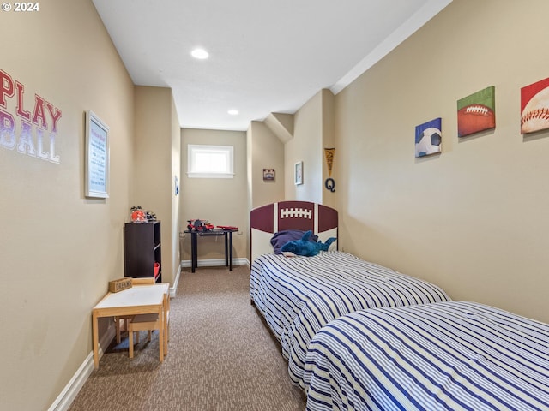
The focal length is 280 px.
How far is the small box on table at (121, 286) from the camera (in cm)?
230.1
